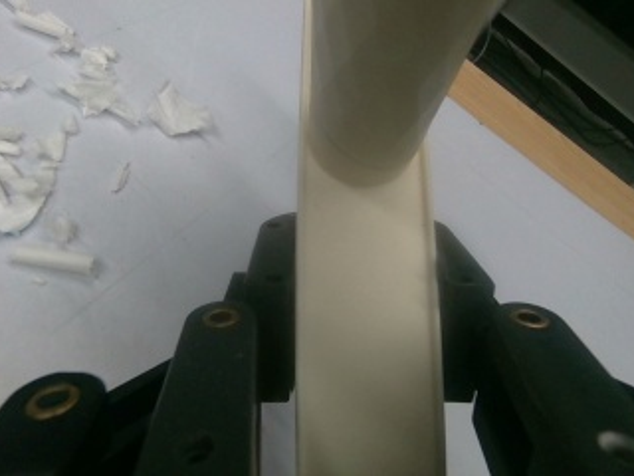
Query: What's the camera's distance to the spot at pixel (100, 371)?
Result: 16 cm.
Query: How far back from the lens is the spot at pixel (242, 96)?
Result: 25 cm.
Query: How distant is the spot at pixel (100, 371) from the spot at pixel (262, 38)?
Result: 23 cm.
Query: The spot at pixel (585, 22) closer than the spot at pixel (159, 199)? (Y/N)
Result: N.
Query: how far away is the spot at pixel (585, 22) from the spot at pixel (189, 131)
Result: 149 cm.
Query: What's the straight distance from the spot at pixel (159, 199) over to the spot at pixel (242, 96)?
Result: 9 cm.
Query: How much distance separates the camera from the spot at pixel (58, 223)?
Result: 18 cm.
